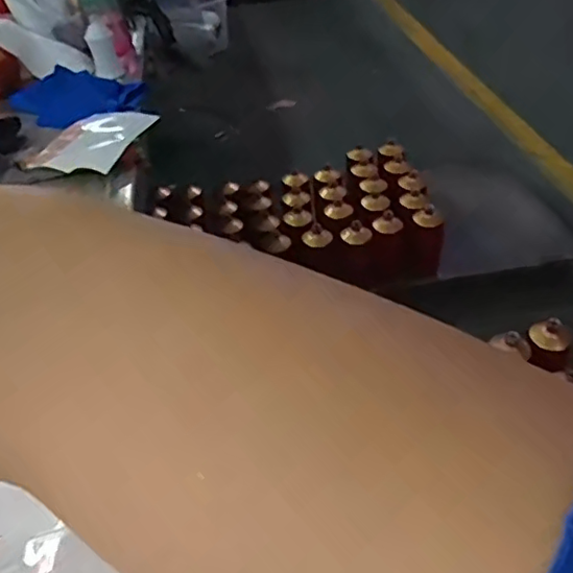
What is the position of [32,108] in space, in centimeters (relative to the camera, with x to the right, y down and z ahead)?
(-47.3, -33.3, 113.1)

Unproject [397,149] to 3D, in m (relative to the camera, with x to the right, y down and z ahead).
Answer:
(0.338, -0.417, 1.843)

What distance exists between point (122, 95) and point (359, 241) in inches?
26.73

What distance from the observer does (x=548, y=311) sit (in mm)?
1623

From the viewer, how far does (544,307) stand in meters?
1.63

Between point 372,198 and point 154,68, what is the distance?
130.2 centimetres

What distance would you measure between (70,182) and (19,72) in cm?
48.0

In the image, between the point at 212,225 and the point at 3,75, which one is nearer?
the point at 3,75

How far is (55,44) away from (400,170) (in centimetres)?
98.9

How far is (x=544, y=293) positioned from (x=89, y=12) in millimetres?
1313

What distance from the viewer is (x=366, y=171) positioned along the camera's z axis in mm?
1755

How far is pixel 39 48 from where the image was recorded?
130.4cm

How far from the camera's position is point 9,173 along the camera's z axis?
3.163 feet

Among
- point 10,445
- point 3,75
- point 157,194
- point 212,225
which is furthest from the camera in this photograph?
point 157,194

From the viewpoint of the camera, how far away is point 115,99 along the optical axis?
1.12 metres

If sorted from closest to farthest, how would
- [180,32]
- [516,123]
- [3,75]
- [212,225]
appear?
1. [3,75]
2. [212,225]
3. [180,32]
4. [516,123]

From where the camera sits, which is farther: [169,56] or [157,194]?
[169,56]

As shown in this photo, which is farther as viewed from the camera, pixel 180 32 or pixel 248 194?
pixel 180 32

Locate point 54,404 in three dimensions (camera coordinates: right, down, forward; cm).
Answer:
(-4.8, 2.5, 12.7)

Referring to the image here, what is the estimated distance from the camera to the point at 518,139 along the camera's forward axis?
2.64 meters

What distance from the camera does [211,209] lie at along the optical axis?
1660mm

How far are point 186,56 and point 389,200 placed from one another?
1271mm

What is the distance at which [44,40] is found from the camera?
1.31m
